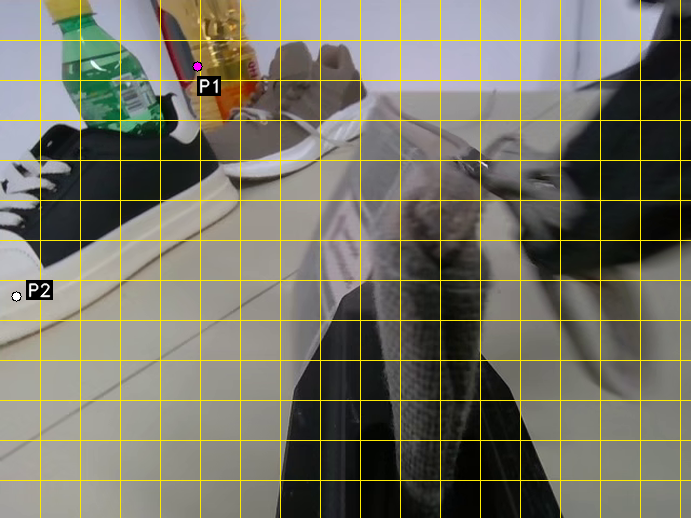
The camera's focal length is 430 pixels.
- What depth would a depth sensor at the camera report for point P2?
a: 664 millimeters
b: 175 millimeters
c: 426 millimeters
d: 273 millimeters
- d
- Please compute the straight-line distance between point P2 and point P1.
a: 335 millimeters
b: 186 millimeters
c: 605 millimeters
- a
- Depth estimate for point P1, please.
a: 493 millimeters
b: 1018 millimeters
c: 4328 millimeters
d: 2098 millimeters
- a
